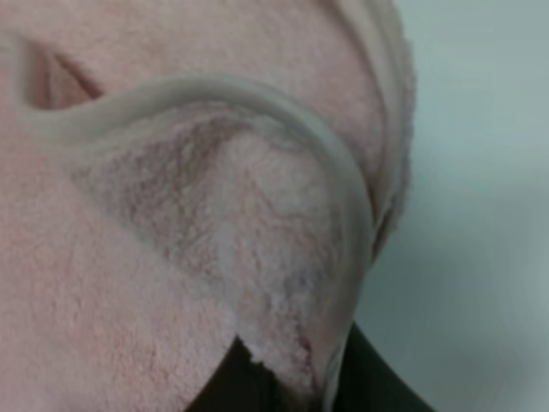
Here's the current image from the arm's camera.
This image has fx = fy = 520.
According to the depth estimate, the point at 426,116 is nine inches from the camera.
